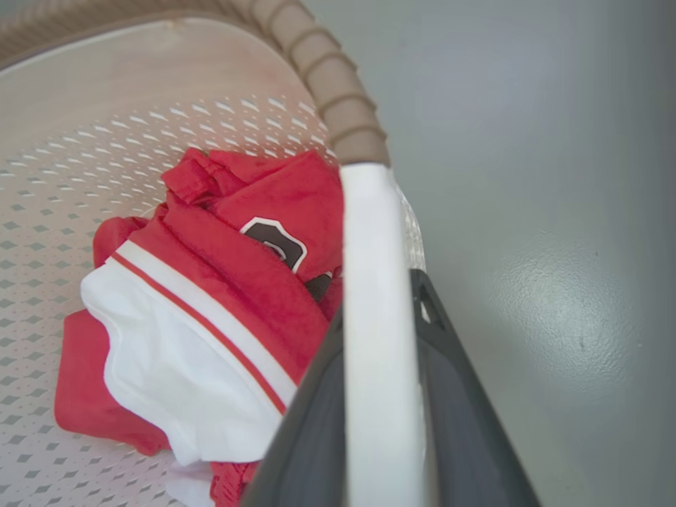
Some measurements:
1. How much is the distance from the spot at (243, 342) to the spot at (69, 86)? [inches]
5.3
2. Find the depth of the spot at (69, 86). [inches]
6.1
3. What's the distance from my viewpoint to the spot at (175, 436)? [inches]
8.0
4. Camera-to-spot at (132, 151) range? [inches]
8.0
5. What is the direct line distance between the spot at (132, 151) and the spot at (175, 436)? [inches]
6.4
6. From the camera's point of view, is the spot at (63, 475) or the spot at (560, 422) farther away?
spot at (63, 475)
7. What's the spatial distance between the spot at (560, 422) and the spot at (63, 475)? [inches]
11.9
